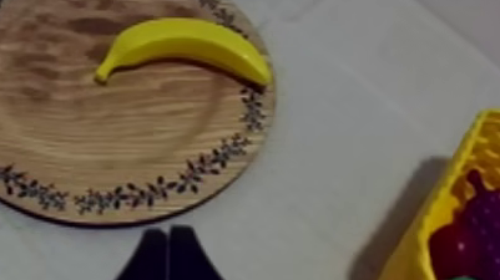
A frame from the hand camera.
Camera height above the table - 33 centimeters
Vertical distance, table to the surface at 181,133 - 0 centimeters
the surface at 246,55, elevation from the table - 4 centimeters
